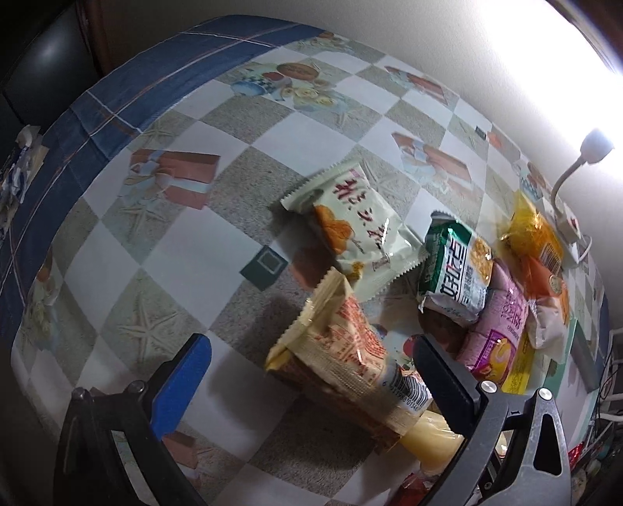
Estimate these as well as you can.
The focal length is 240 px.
How much farther from the viewer is pixel x=475, y=250 than pixel x=249, y=408 (mm)?
It's 21 mm farther away.
How much farther from the viewer is pixel x=186, y=128 than pixel x=439, y=443 (mm)?
It's 68 mm farther away.
Depth estimate for pixel x=493, y=242, please. [mm]
Its depth is about 178 mm.
For this image, determine the depth of pixel x=412, y=402. [mm]
98 mm from the camera.
How far do you reckon pixel x=412, y=402 is from pixel x=249, y=408 (mm)?
About 91 mm apart.
